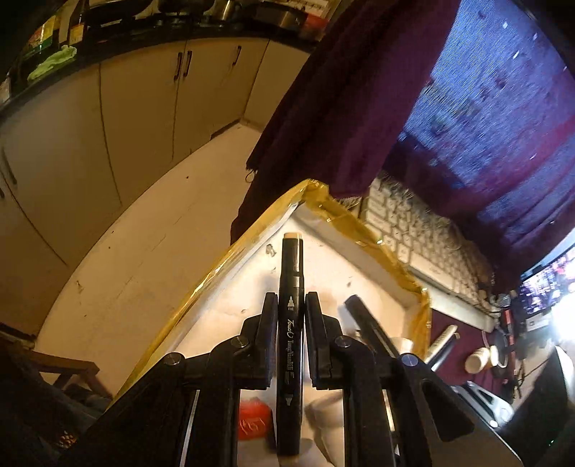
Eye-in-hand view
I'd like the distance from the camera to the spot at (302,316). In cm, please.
12.0
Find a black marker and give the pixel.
(290,345)
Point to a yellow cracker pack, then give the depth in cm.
Not in frame.
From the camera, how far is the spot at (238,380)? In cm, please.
6.7
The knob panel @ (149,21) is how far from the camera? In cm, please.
Knob panel not visible.
